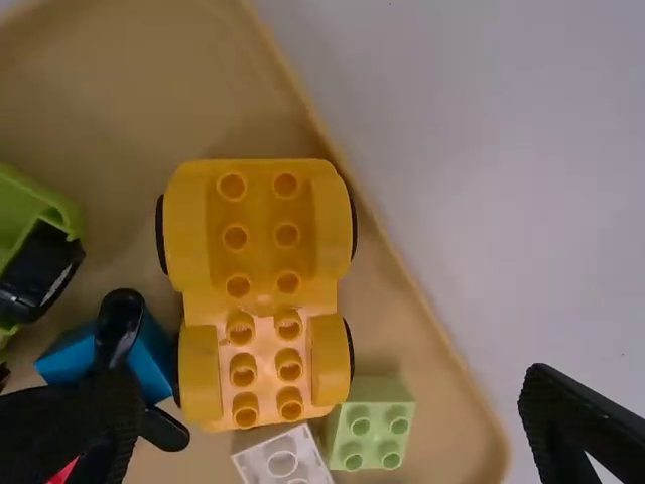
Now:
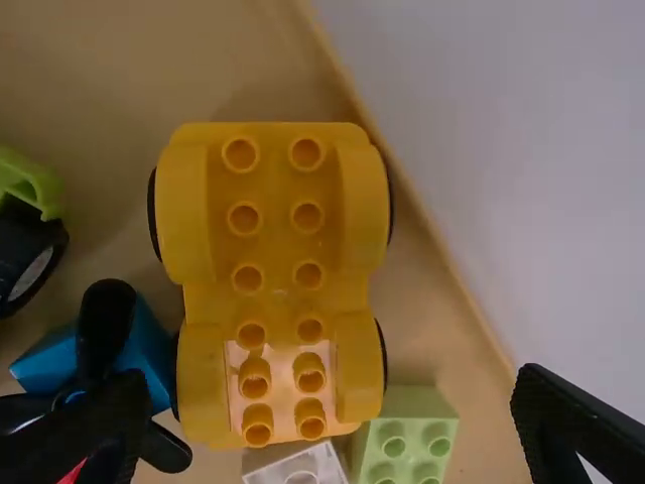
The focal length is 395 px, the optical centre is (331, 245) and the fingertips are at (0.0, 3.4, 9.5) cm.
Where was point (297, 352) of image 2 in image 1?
[278, 348]
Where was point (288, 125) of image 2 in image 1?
[271, 162]
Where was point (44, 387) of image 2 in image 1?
[65, 380]
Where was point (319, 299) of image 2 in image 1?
[297, 303]
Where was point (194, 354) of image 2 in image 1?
[192, 350]
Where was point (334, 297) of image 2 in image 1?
[309, 302]
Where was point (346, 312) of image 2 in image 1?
[319, 313]
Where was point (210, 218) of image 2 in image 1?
[207, 238]
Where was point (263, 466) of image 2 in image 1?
[250, 446]
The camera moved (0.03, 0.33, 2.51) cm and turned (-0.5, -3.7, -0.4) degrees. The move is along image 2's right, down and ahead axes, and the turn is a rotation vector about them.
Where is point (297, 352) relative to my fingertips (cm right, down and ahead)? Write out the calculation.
Match in image 1: (278, 348)
Lens distortion: small, but there's too little parallax to triangulate reliably
Estimated depth ≈ 11.3 cm
Right of the camera = (x - centre x) · depth / focal length = (297 - 331) · 11.3 / 395 = -1.0 cm
Down from the camera = (y - centre y) · depth / focal length = (352 - 245) · 11.3 / 395 = 3.1 cm
From the fingertips = (right, down, depth) - fingertips = (-1.0, 3.1, 11.3) - (0.0, 3.4, 9.5) = (-1.0, -0.3, 1.8) cm
Between the fingers? no
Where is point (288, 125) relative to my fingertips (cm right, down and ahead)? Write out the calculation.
Match in image 1: (271, 162)
Lens distortion: small
Corrected for the turn = (271, 162) rotated by (0.5, 3.7, 0.4) degrees = (297, 159)
Parallax in y = 159 - 125 = 34 px
Pixels from centre = 159 - 245 = -86 px
Depth = (focal length · move down - pixels from centre · move ahead) / parallax = (395 · 0.33 - (-86) · 2.51) / 34 = (130.35 - (-215.86)) / 34 = 346.21 / 34 = 10.2 cm
Right of the camera = (x - centre x) · depth / focal length = (288 - 331) · 10.2 / 395 = -1.1 cm
Down from the camera = (y - centre y) · depth / focal length = (125 - 245) · 10.2 / 395 = -3.1 cm
From the fingertips = (right, down, depth) - fingertips = (-1.1, -3.1, 10.2) - (0.0, 3.4, 9.5) = (-1.1, -6.5, 0.7) cm
Between the fingers? no
